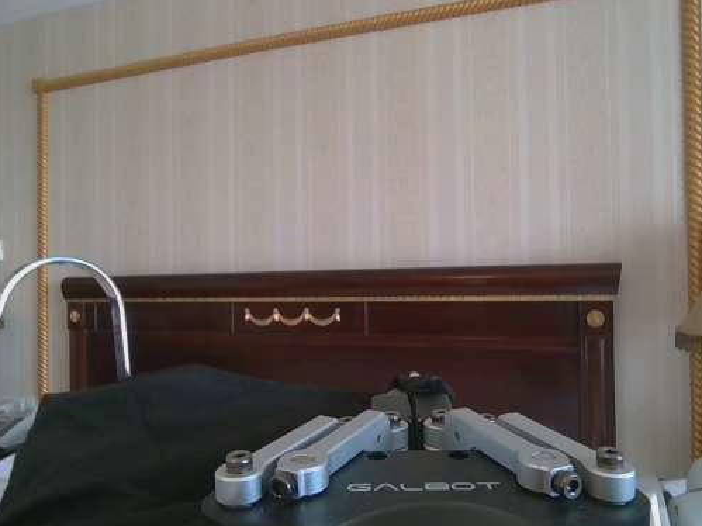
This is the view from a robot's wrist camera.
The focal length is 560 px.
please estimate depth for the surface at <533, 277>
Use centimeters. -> The surface at <533, 277> sits about 149.0 centimeters away.
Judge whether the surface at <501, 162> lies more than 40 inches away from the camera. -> Yep
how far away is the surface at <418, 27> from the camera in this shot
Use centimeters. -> Around 172.7 centimeters.
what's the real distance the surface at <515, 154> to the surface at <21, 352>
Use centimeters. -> About 212.2 centimeters.
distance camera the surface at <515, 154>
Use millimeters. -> 1598 millimeters.
